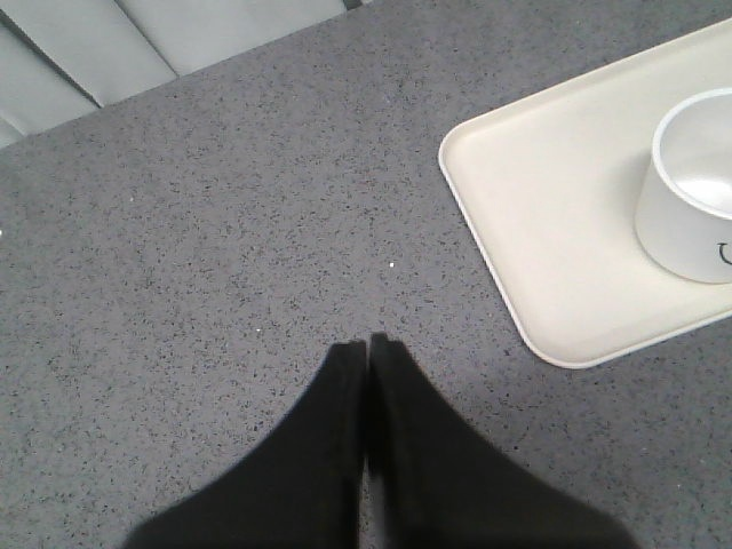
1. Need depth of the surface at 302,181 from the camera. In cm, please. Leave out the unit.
49.3
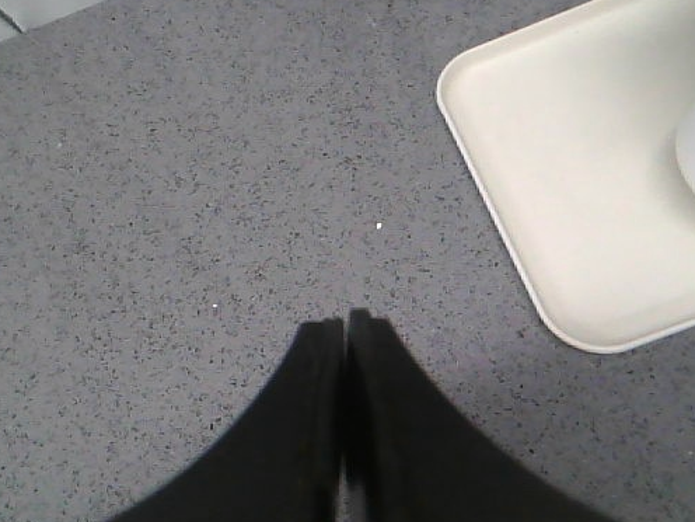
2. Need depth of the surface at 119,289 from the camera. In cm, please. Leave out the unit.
45.6
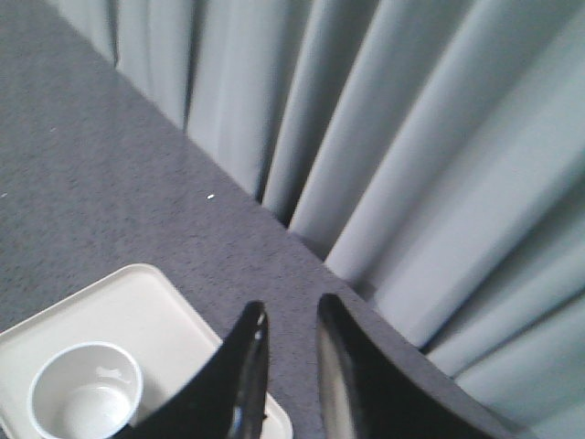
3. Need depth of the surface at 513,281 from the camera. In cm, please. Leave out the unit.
50.1
